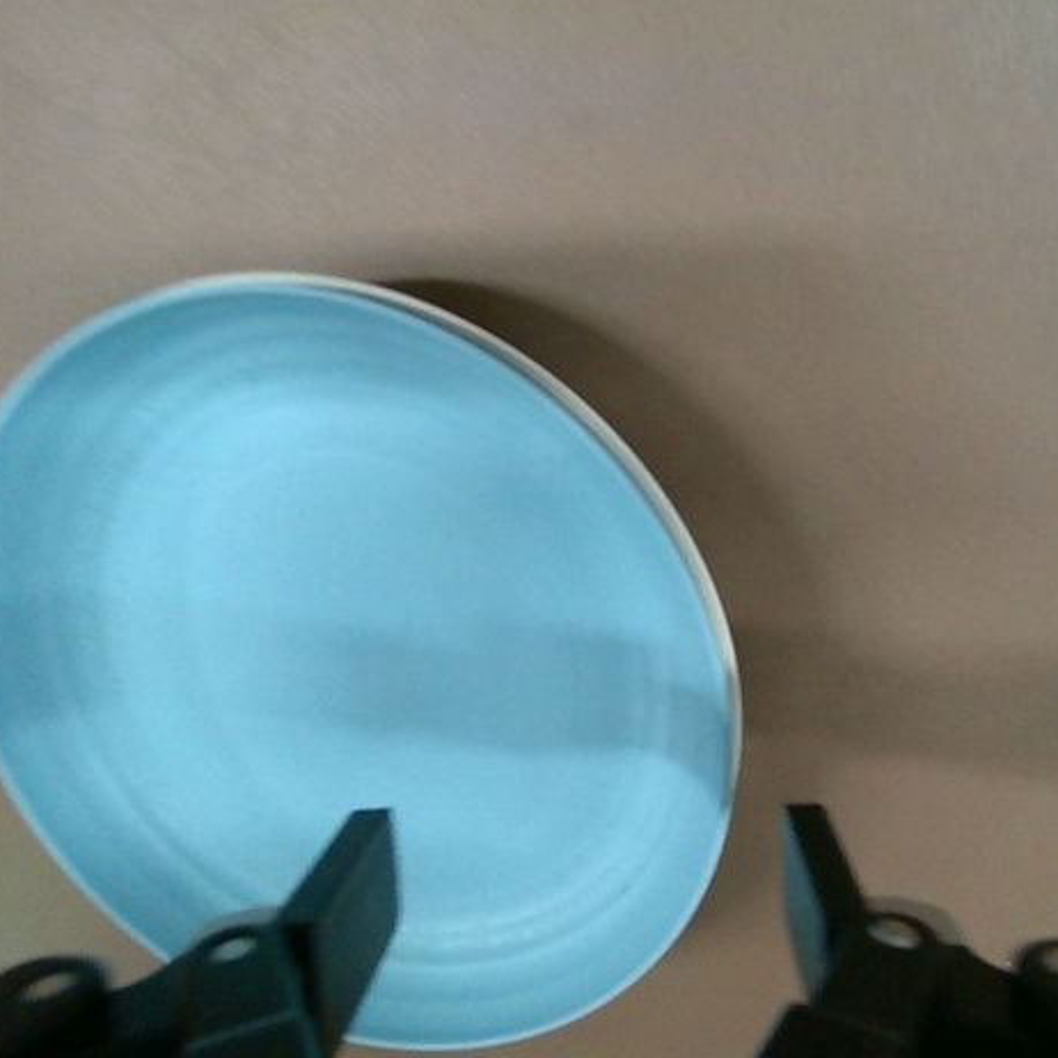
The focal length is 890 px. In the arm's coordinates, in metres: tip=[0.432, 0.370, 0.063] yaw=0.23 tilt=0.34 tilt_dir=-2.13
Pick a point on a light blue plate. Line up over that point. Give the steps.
Light blue plate: at (301, 559)
Going straight down, the gripper lands at: (642, 717)
Offset right in the picture: about -0.084 m
Offset up in the picture: about 0.030 m
Picture right, in the arm's axes = (cos(yaw), sin(yaw)) = (cos(0.23), sin(0.23)) = (0.974, 0.228)
Picture up, in the arm's axes = (-sin(yaw), cos(yaw)) = (-0.228, 0.974)
Move = offset right * picture right + offset up * picture up = -0.084 * (0.974, 0.228) + 0.030 * (-0.228, 0.974) = (-0.089, 0.010) m
Goal = tip + move = (0.432, 0.370) + (-0.089, 0.010) = (0.343, 0.380) m
Distance to move = sqrt((-0.089)^2 + 0.010^2) = 0.090 m
Lined up already (within 0.02 m)? 0.090 >= 0.02, so no
